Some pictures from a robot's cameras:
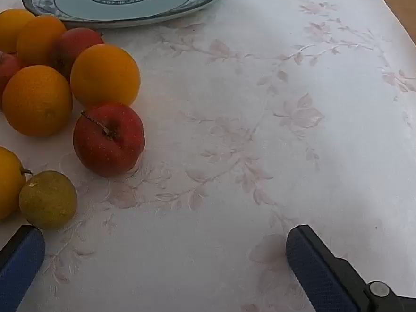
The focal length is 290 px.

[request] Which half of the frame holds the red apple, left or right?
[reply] Left.
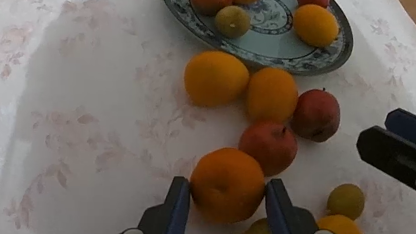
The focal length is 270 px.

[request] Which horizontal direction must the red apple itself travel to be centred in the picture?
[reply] Left.
